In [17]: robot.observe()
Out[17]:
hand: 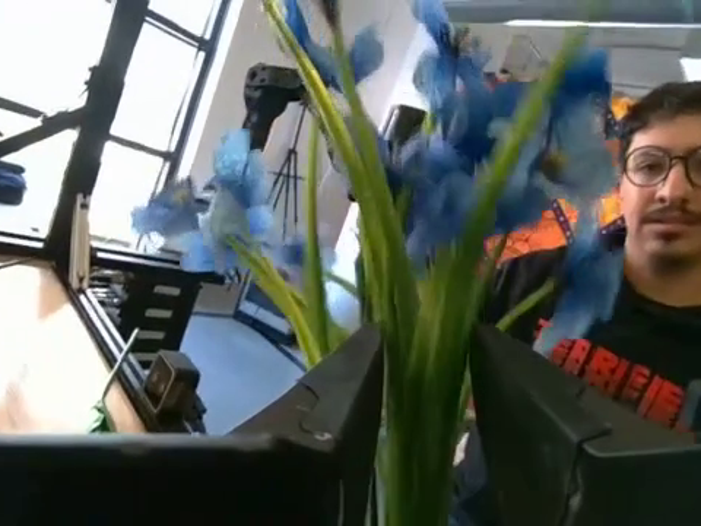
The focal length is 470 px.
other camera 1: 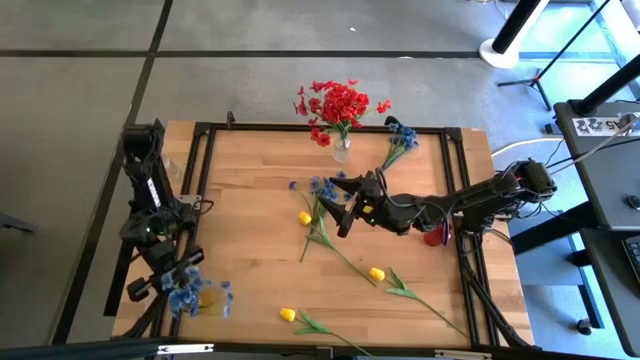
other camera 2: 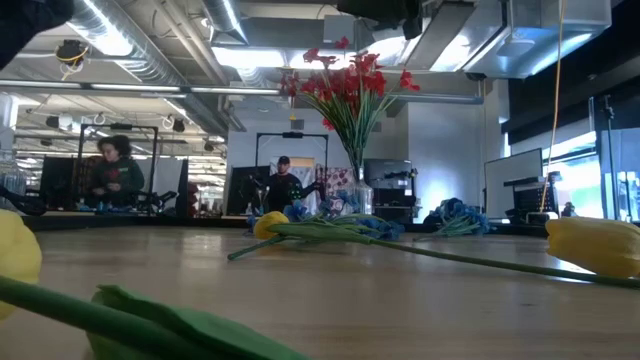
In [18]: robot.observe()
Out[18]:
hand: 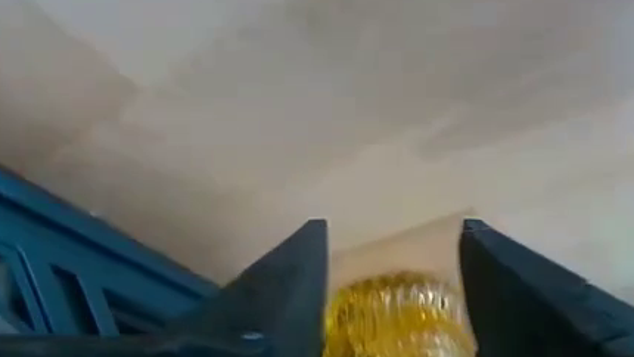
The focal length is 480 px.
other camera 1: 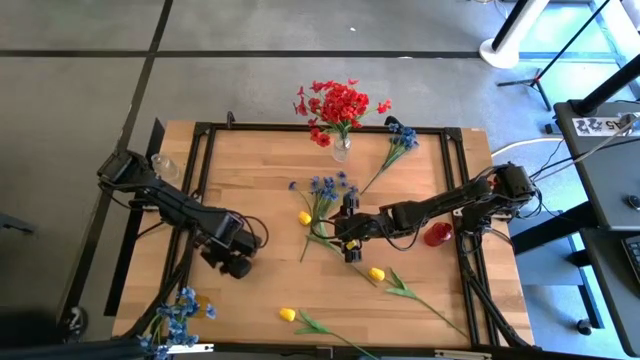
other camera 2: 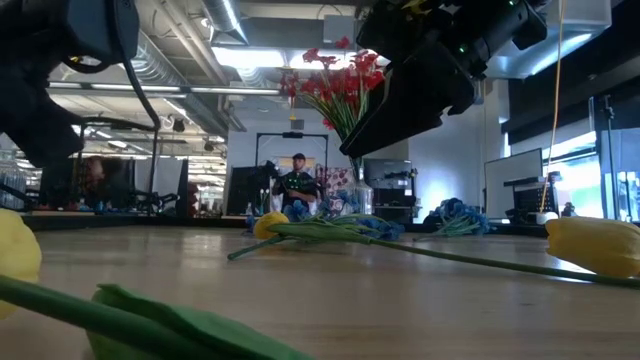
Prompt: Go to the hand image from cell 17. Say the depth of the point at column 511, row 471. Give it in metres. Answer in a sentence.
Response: The camera is 0.077 metres from the point at column 511, row 471.

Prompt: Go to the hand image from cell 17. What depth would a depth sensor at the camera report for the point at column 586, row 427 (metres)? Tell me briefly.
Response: Depth: 0.060 metres.

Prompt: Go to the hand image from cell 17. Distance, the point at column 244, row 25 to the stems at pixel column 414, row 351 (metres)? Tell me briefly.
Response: Somewhere around 3.642 metres.

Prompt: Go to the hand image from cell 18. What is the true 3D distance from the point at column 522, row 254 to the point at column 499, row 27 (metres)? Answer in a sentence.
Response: I get 0.052 metres.

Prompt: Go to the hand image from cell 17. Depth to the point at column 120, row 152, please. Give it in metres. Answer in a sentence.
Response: That's 3.305 metres.

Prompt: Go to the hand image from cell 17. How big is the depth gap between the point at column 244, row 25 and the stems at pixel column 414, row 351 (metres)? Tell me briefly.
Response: by 3.170 metres

